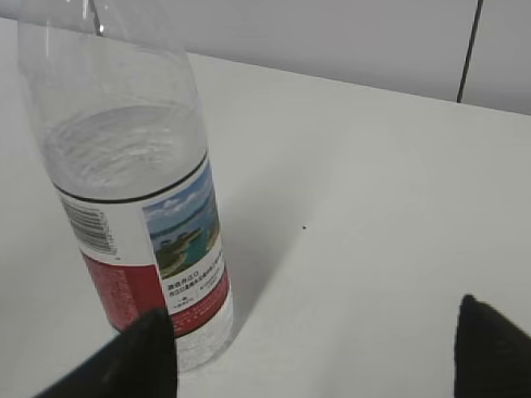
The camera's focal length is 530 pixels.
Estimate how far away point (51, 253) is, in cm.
36.9
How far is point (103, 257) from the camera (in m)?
0.229
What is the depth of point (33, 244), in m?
0.377
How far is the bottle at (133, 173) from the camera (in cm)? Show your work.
True size ≈ 6.0 cm
Edges: (56, 188), (207, 159)
Apparent size = sqrt((207 - 56)^2 + (188 - 159)^2) = 154 px
Depth = focal length * true size / apparent size = 530 * 6.0 / 154 = 20.6 cm
